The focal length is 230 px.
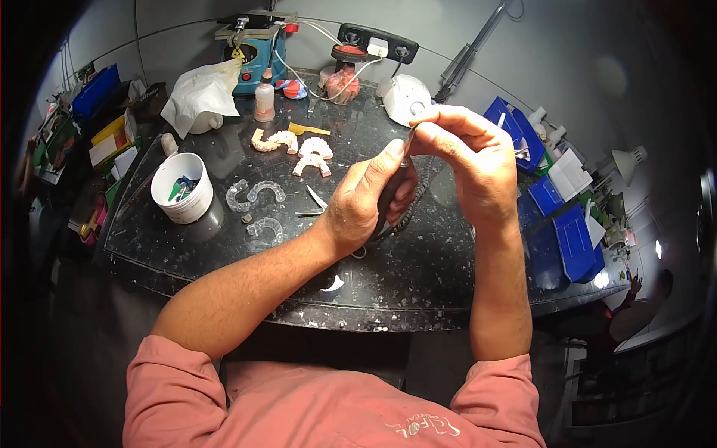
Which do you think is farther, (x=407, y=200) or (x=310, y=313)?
(x=310, y=313)

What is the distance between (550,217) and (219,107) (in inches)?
34.55

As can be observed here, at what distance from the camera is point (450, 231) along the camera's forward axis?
0.403 metres

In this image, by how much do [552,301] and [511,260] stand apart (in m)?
0.418

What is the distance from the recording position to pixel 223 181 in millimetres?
321

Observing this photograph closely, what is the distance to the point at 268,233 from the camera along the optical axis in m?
0.310

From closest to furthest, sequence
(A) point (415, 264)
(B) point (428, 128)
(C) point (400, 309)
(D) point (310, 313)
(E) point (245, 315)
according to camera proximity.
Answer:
1. (B) point (428, 128)
2. (E) point (245, 315)
3. (D) point (310, 313)
4. (C) point (400, 309)
5. (A) point (415, 264)

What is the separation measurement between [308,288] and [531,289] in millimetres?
470

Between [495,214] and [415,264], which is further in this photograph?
[415,264]

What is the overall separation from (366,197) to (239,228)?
0.213 metres

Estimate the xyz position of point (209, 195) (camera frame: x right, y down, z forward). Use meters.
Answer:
(-0.234, -0.049, 0.287)

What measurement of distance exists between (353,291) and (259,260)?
0.144m

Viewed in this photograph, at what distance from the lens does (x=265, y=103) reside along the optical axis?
36.0 centimetres

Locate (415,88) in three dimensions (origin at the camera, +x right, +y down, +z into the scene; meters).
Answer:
(0.120, -0.327, 0.460)

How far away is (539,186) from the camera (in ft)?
1.721

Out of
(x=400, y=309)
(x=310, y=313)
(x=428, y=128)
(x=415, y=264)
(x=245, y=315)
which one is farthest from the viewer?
(x=415, y=264)

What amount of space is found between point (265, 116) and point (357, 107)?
21.5 cm

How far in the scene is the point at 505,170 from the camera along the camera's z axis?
0.162 m

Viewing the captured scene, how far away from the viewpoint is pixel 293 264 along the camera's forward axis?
0.213 meters

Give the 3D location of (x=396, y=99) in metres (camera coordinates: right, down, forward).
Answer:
(0.072, -0.291, 0.461)

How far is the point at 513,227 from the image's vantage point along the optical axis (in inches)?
7.38

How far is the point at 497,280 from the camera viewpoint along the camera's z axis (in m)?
0.219
